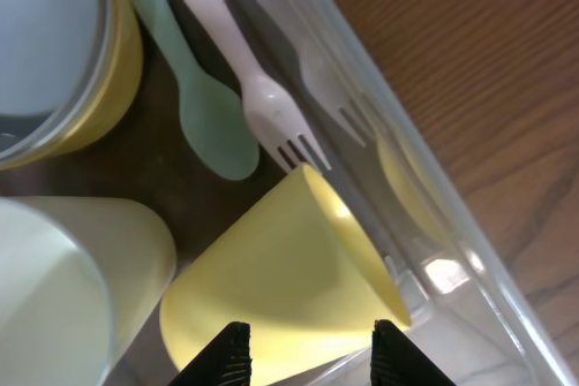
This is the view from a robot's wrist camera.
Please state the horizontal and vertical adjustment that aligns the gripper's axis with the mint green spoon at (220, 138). left: 3.9 cm; up: 2.2 cm
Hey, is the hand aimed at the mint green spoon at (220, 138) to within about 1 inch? no
